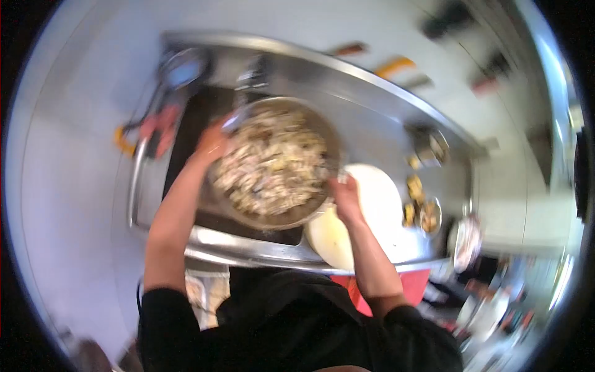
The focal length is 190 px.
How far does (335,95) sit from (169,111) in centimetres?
67.0

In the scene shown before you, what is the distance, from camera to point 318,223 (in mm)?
561

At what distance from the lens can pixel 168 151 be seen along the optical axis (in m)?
0.54

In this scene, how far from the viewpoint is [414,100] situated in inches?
23.80

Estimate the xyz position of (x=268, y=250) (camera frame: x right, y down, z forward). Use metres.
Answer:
(-0.101, 0.252, 0.613)

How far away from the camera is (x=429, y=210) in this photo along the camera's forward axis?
71.2cm

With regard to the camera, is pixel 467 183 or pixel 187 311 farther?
pixel 467 183

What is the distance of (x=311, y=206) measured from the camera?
55.3 centimetres

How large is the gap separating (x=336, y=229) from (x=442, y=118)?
68.2 cm

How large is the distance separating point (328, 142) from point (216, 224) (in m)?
0.51

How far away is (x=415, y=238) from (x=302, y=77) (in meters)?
0.87

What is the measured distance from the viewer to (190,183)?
0.38 metres

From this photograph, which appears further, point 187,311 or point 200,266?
point 200,266

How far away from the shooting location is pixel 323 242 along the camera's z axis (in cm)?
56.7

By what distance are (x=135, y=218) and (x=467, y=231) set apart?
1465mm

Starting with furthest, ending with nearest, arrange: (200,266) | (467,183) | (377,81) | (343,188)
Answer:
(467,183)
(200,266)
(377,81)
(343,188)

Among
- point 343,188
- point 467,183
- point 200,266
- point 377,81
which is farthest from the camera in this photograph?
point 467,183

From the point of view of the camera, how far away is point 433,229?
716mm

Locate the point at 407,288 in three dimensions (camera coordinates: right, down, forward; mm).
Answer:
(790, 813, 1043)

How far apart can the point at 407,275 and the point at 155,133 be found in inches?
62.26

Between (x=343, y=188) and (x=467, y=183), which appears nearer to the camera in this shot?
(x=343, y=188)

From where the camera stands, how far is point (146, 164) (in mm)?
500

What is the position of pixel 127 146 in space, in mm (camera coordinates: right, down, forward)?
(-595, -104, 462)
